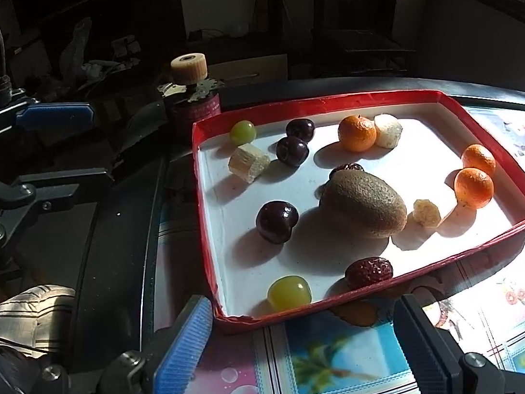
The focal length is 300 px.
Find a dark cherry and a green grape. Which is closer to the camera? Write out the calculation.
Dark cherry: at (277, 221), depth ≈ 19.5 cm
Green grape: at (288, 292), depth ≈ 16.7 cm
Depths: 16.7 < 19.5
Closer to the camera: green grape
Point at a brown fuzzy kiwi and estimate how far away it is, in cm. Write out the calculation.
Location: (364, 204)
Endpoints: (327, 181), (398, 232)
Span in the image = √((398 - 327)² + (232 - 181)²) = 87 px
Real span ≈ 5.9 cm
Distance = focal length · real span / span in the image = 300 · 5.9 / 87 = 20.3 cm
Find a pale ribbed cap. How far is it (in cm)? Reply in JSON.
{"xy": [189, 68], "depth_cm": 22.2}
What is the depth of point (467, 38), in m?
1.265
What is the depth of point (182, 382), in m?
0.077
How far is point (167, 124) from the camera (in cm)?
28.2
